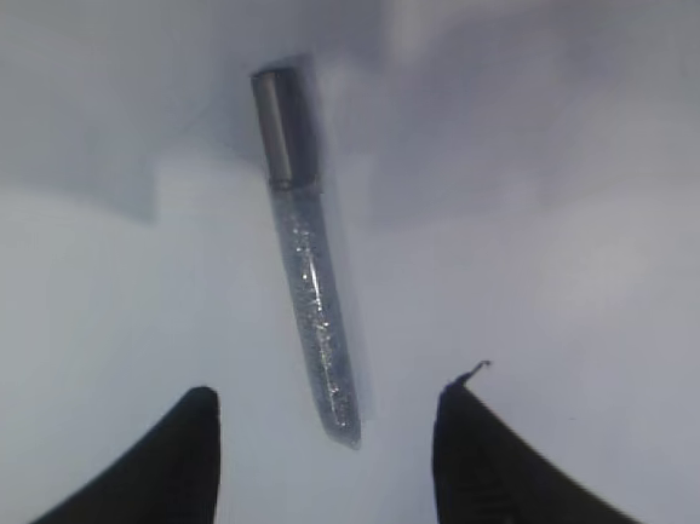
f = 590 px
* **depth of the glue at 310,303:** 19 cm
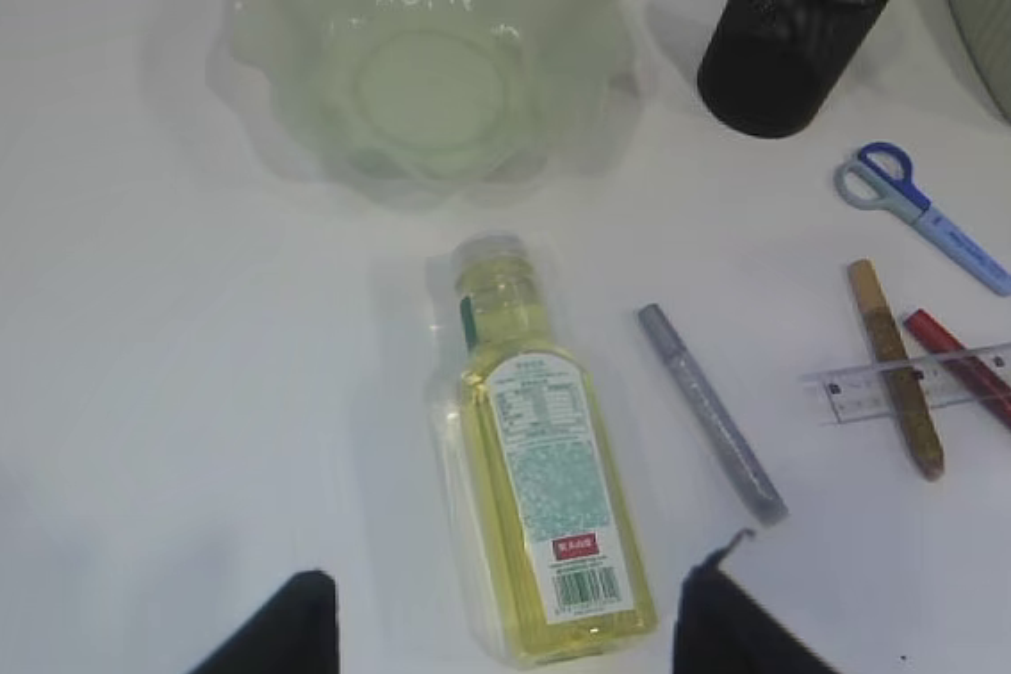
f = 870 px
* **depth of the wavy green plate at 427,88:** 53 cm
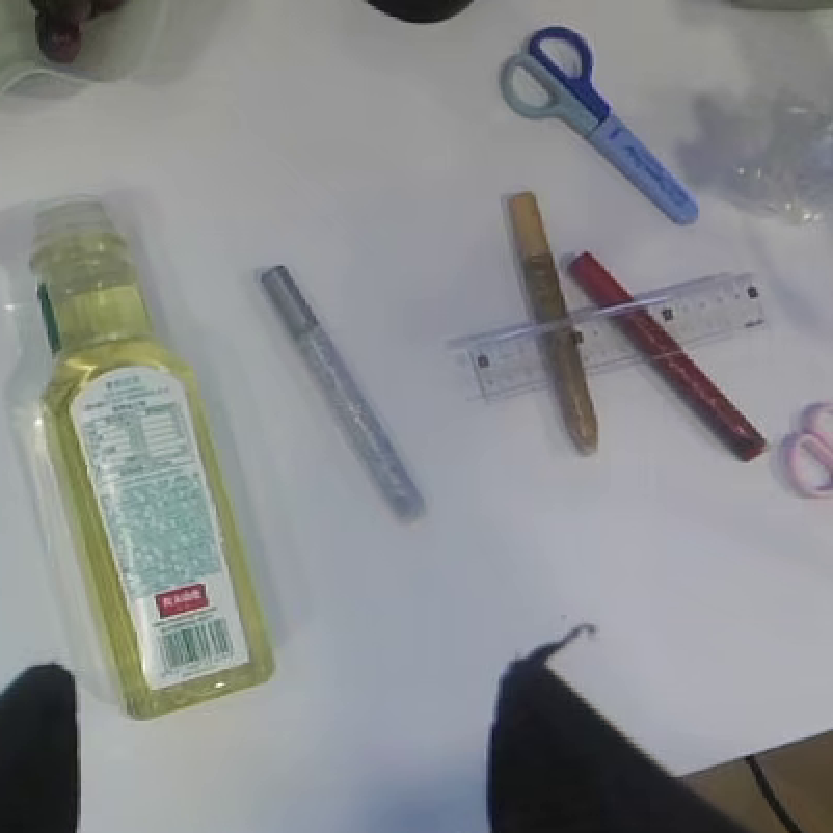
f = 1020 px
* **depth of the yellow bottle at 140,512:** 37 cm
